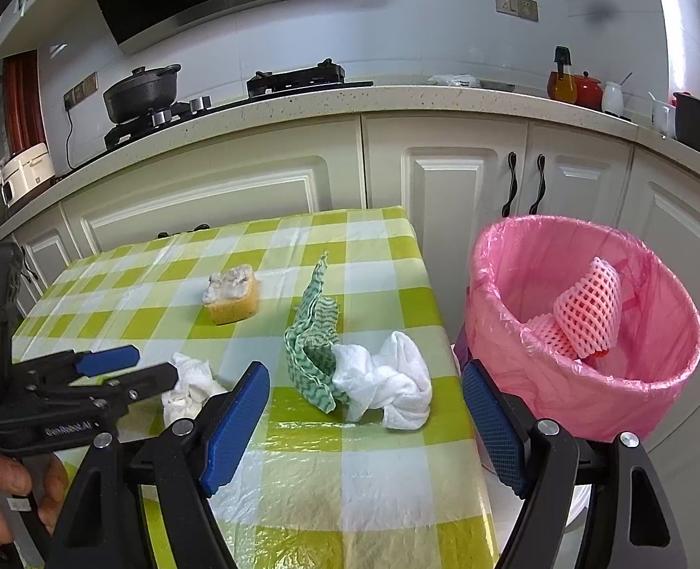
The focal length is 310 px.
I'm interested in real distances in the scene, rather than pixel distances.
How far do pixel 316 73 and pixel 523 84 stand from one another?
788mm

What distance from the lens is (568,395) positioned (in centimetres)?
13.9

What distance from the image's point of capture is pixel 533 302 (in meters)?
0.34

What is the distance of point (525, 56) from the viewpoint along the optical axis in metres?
0.73

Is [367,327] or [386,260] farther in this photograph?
[386,260]

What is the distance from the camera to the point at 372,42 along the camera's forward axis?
2.501 ft

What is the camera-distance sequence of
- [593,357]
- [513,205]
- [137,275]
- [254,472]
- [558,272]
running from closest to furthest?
[254,472] < [593,357] < [558,272] < [137,275] < [513,205]

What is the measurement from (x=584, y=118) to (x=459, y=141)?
25.8 cm

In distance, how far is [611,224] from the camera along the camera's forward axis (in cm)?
51.6

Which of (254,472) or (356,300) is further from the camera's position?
(356,300)

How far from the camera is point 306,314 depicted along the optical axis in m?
0.20

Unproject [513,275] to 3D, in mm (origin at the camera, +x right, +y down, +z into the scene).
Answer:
(189, -11, 318)

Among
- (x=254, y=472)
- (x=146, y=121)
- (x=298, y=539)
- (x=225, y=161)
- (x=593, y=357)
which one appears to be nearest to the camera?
(x=298, y=539)

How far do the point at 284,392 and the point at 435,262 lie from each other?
0.45m

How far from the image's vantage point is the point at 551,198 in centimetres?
49.8

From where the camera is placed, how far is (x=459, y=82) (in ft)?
2.31

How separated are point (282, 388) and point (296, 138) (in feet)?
1.27

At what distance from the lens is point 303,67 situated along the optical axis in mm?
818

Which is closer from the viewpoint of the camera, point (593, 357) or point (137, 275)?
point (593, 357)

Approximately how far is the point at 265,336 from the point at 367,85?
0.42m

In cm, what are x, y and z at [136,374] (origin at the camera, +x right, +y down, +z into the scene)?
(-13.1, 5.4, 14.6)

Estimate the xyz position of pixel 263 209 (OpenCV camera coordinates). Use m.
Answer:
(-0.158, -0.136, 0.526)

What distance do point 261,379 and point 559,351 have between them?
29.6cm
